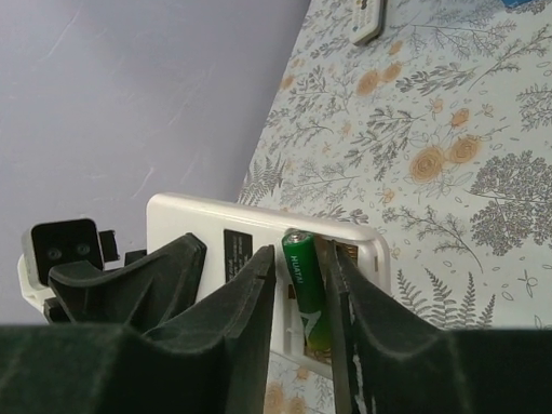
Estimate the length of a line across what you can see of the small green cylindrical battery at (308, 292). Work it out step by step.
True span ≈ 4.3 cm
Endpoints: (296, 231), (320, 350)
Apparent span = √((320 − 296)² + (350 − 231)²) = 121 px
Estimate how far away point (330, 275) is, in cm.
12.9
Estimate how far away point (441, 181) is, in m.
0.404
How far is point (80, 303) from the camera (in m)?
0.225
